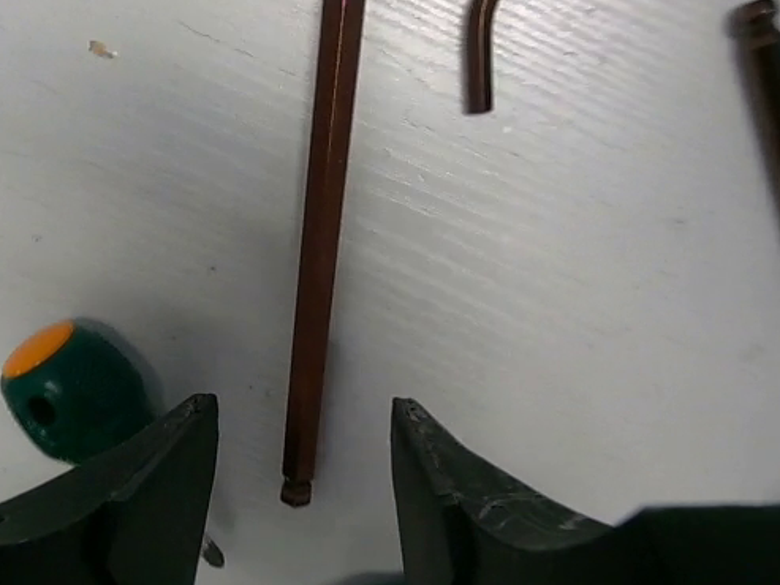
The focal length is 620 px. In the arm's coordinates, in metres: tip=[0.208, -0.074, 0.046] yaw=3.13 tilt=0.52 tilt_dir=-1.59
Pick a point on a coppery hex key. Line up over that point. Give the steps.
Coppery hex key: pixel (763, 41)
Going straight down, the gripper lands at: (306, 353)
Gap right in the picture ≈ 0.110 m
Gap up in the picture ≈ 0.083 m
Picture right, in the arm's axes = (cos(yaw), sin(yaw)) = (cos(3.13), sin(3.13)) = (-1.000, 0.012)
Picture up, in the arm's axes = (-sin(yaw), cos(yaw)) = (-0.012, -1.000)
Move = gap right * picture right + gap up * picture up = 0.110 * (-1.000, 0.012) + 0.083 * (-0.012, -1.000) = (-0.111, -0.082) m
Goal = tip + move = (0.208, -0.074) + (-0.111, -0.082) = (0.097, -0.156) m
Length of the move = sqrt((-0.111)^2 + (-0.082)^2) = 0.138 m
Lined up before moving (within 0.02 m)? 0.138 >= 0.02, so no
